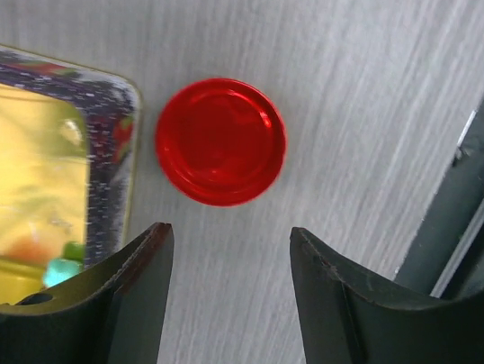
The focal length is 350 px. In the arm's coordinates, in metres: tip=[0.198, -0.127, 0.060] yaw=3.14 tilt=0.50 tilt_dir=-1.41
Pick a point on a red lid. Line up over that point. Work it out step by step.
Red lid: at (220, 132)
Spot straight below the gripper: (238, 193)
Error right in the image ≈ -0.009 m
Error up in the image ≈ 0.031 m
Image right, in the arm's axes = (cos(yaw), sin(yaw)) = (cos(3.14), sin(3.14)) = (-1.000, 0.002)
Image up, in the arm's axes = (-sin(yaw), cos(yaw)) = (-0.002, -1.000)
Move = error right × image right + error up × image up = -0.009 × (-1.000, 0.002) + 0.031 × (-0.002, -1.000) = (0.009, -0.031) m
New position = tip + move = (0.198, -0.127) + (0.009, -0.031) = (0.207, -0.158) m
Length of the move = √(0.009² + (-0.031)²) = 0.032 m
Lined up before the move (within 0.02 m)? 0.032 ≥ 0.02, so no
